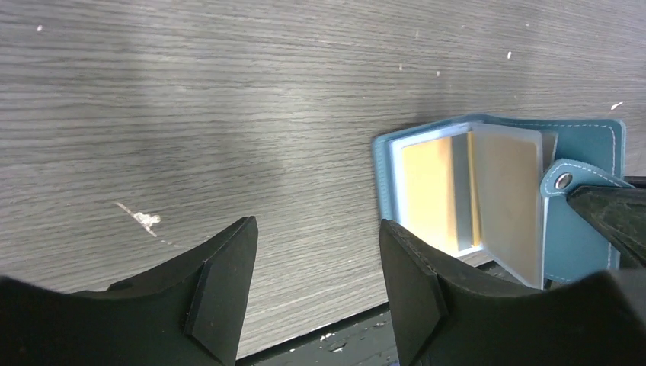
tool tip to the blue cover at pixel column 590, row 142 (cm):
14
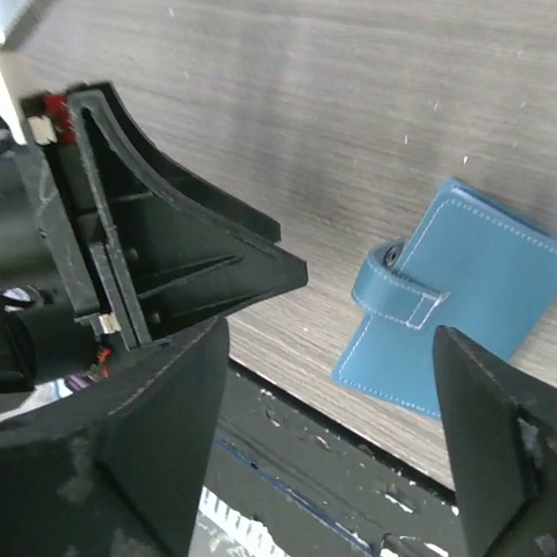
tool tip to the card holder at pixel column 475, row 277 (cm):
10
